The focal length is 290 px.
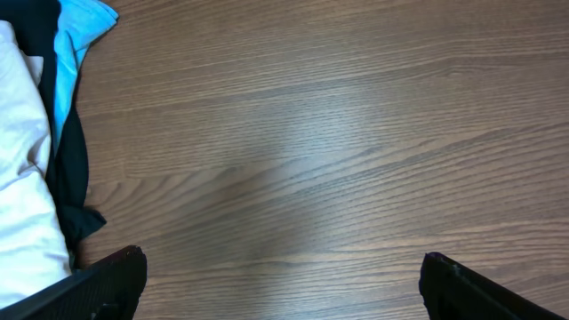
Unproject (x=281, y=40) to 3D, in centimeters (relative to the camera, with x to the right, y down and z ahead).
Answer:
(-0.6, -15.9, 37.8)

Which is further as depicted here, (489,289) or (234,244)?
(234,244)

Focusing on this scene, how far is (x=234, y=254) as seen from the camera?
36.5 centimetres

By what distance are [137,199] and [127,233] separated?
44mm

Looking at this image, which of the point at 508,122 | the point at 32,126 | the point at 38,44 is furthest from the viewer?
the point at 508,122

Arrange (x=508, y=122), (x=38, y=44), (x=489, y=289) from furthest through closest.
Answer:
(x=508, y=122), (x=38, y=44), (x=489, y=289)

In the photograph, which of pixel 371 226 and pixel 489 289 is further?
pixel 371 226

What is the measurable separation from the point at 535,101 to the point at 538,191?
118mm

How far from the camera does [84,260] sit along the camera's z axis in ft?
1.19

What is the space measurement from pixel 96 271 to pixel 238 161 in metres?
0.30

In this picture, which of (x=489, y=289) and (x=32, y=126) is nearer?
(x=489, y=289)

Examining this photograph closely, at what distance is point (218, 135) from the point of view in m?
0.37

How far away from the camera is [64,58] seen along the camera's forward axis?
35.1 cm

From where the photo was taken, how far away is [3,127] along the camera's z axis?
30.3 centimetres

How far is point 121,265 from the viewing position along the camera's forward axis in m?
0.08

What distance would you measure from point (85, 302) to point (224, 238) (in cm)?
30.7

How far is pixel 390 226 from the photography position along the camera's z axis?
1.209 ft

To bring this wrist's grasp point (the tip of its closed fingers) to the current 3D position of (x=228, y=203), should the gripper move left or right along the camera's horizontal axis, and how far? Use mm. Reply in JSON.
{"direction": "left", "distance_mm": 72}

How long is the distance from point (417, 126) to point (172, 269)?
36.5 centimetres

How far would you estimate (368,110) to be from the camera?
0.38 meters

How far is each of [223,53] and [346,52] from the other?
161mm

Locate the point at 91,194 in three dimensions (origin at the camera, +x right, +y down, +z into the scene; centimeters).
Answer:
(-25.0, 4.2, 36.7)

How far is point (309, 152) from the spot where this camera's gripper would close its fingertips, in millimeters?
282

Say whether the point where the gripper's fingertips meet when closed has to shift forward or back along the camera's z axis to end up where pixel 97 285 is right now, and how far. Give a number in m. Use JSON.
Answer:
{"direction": "back", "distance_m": 0.024}

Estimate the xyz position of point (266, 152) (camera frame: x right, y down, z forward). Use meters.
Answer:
(-0.025, -0.011, 0.371)

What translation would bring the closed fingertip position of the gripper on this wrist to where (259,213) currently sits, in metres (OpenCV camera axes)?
(-0.033, 0.033, 0.272)

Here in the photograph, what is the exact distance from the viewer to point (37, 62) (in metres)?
0.34
